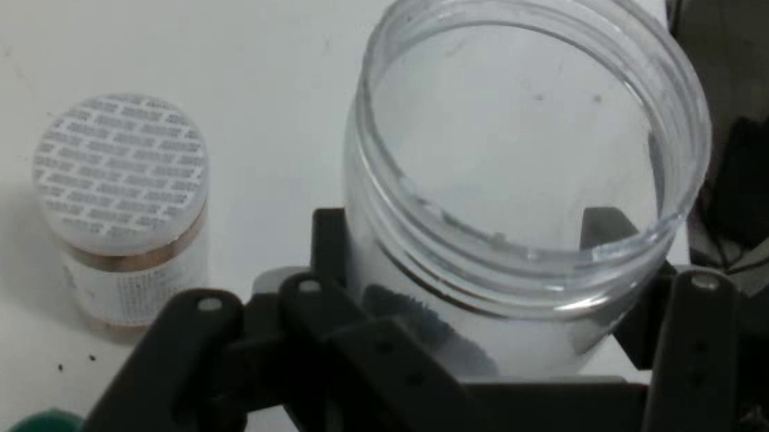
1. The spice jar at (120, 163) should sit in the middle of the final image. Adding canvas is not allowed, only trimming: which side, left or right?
right
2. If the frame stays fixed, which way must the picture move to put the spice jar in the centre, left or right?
right
